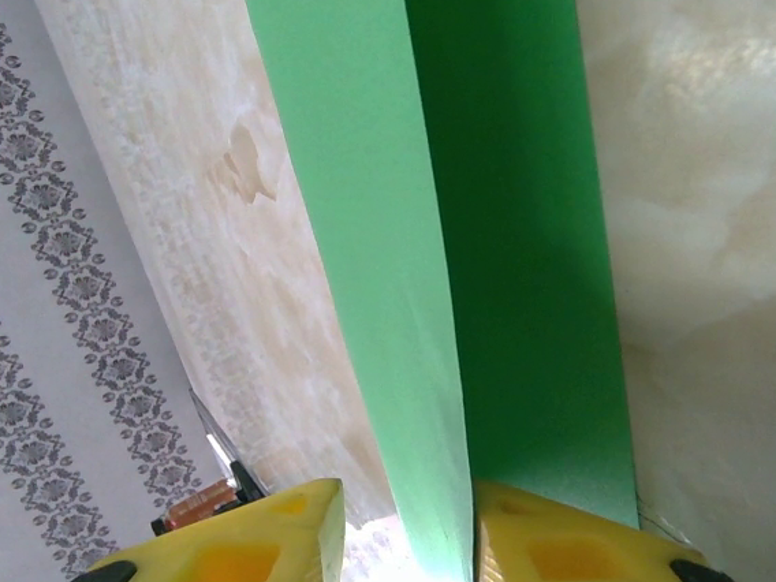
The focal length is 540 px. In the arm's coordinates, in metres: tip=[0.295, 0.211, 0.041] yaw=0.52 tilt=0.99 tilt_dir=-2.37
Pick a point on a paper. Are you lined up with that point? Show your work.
Paper: at (510, 215)
Going straight down, the gripper lands at: (481, 457)
Gap right in the picture ≈ -0.007 m, after correcting for the viewing angle (in raw pixels, the point is right of the landing spot)
Gap up in the picture ≈ 0.046 m
Picture right, in the arm's axes = (cos(yaw), sin(yaw)) = (cos(0.52), sin(0.52)) = (0.868, 0.497)
Picture up, in the arm's axes = (-sin(yaw), cos(yaw)) = (-0.497, 0.868)
Move = gap right × picture right + gap up × picture up = -0.007 × (0.868, 0.497) + 0.046 × (-0.497, 0.868) = (-0.029, 0.036) m
Target = tip + move = (0.295, 0.211) + (-0.029, 0.036) = (0.266, 0.247) m
Length of the move = √((-0.029)² + 0.036²) = 0.046 m
Lined up (within 0.02 m)? 0.046 ≥ 0.02, so no
